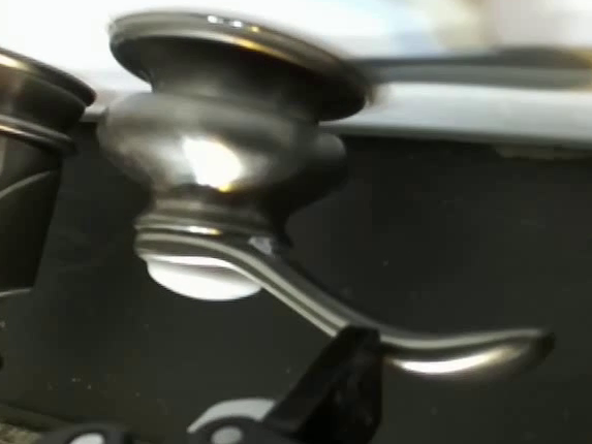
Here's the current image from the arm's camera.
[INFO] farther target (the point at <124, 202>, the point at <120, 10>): The point at <124, 202>
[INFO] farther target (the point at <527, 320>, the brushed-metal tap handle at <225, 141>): The point at <527, 320>
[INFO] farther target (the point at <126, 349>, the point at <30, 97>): The point at <126, 349>
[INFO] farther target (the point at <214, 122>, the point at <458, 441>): The point at <458, 441>
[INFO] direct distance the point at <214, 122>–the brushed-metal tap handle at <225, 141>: 0.5 centimetres
